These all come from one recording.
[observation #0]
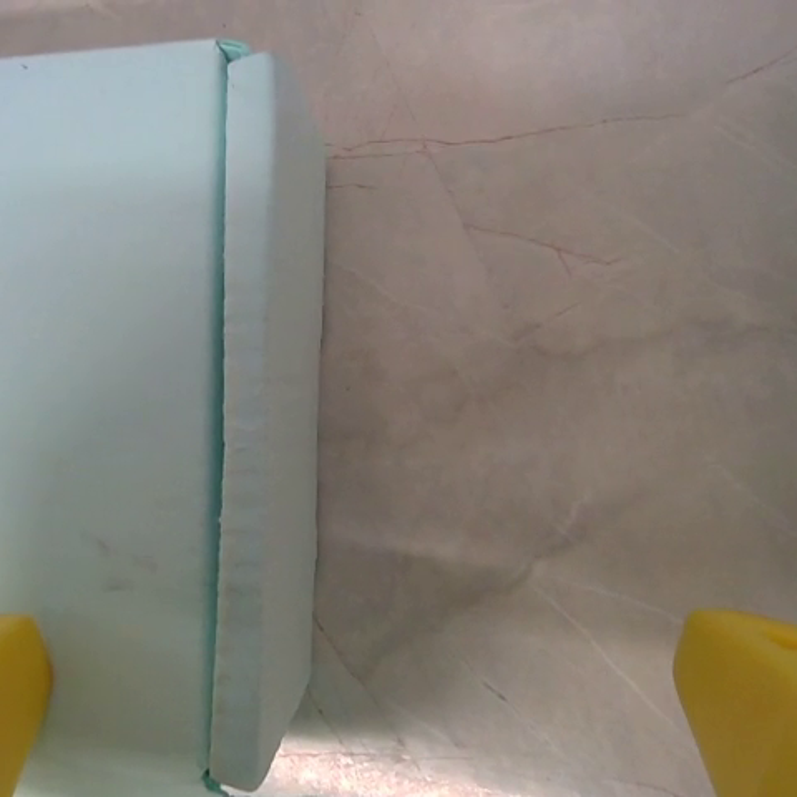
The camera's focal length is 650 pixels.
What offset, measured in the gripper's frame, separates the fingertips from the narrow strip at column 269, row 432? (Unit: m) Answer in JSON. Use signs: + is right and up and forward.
{"right_m": -0.013, "up_m": 0.027, "forward_m": 0.014}
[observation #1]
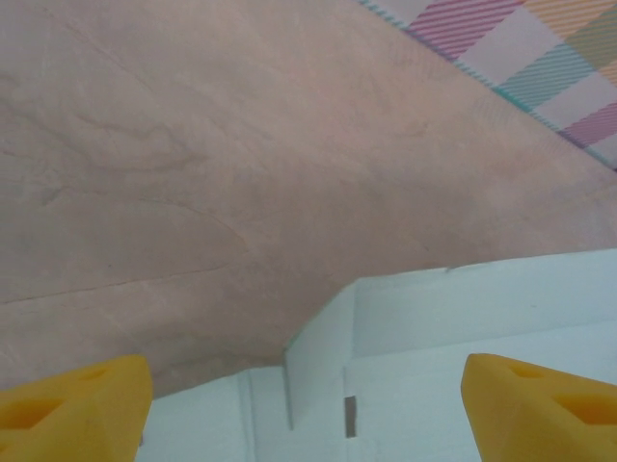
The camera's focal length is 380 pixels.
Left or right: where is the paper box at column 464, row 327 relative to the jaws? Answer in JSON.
{"answer": "right"}
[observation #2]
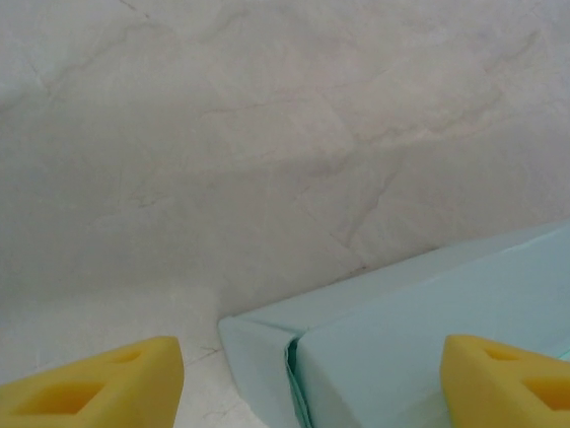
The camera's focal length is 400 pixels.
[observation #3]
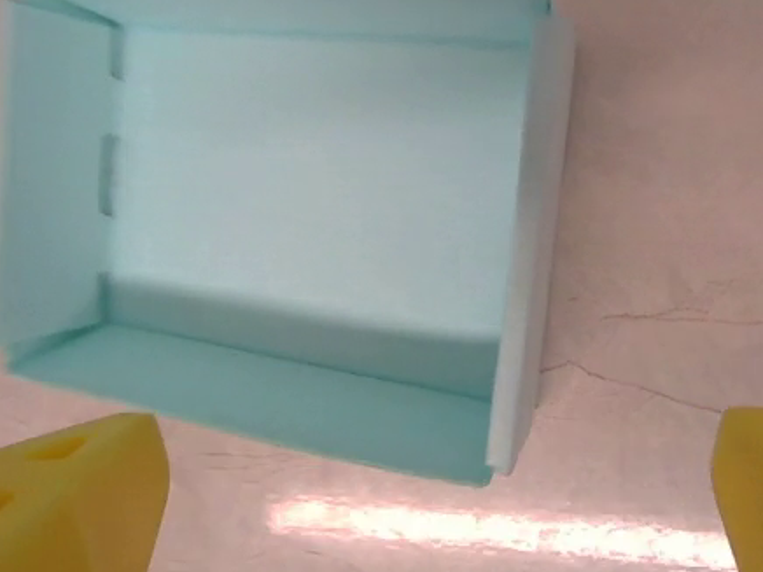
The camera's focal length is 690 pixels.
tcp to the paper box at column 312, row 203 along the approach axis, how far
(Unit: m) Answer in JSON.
{"answer_m": 0.114}
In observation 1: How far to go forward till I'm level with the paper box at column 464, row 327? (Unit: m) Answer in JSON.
{"answer_m": 0.061}
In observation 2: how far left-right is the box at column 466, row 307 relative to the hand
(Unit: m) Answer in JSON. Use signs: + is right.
{"right_m": 0.045}
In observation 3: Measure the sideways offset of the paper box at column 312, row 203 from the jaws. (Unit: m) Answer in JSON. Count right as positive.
{"right_m": -0.036}
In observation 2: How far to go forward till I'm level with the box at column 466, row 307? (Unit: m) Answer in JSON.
{"answer_m": 0.023}
